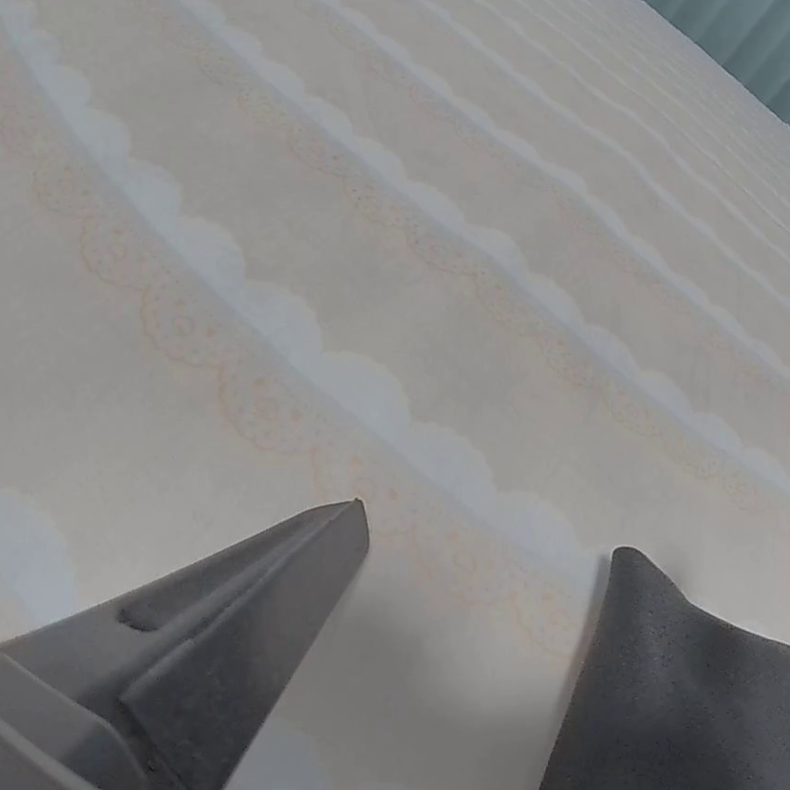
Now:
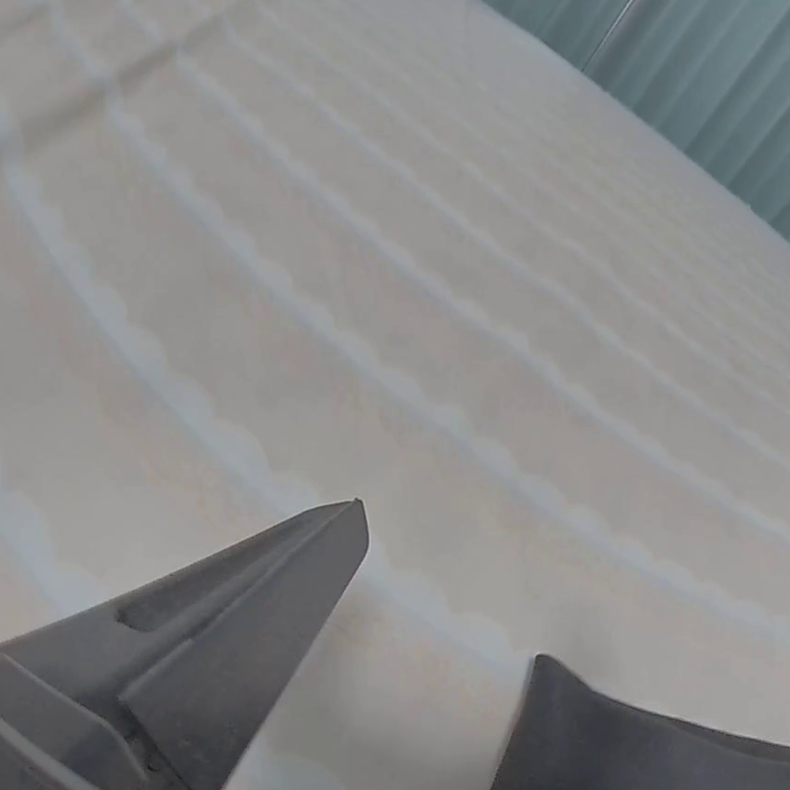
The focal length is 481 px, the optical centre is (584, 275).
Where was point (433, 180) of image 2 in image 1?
[471, 25]
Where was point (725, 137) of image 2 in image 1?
[765, 55]
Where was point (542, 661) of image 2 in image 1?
[623, 557]
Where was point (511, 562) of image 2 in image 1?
[575, 429]
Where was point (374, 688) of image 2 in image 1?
[381, 598]
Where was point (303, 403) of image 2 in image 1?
[306, 208]
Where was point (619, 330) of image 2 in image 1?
[680, 198]
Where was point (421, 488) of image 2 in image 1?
[457, 325]
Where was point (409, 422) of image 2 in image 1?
[444, 246]
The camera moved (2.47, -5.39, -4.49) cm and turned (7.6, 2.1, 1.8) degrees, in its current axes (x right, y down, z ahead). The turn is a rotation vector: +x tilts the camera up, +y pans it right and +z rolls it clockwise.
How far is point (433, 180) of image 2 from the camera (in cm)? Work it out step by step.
Same point in image 1: (471, 25)
Lens distortion: too large to triangulate
Depth ≈ 36.8 cm
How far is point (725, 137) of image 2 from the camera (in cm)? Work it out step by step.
Same point in image 1: (765, 55)
Lens distortion: too large to triangulate
Depth ≈ 145.2 cm
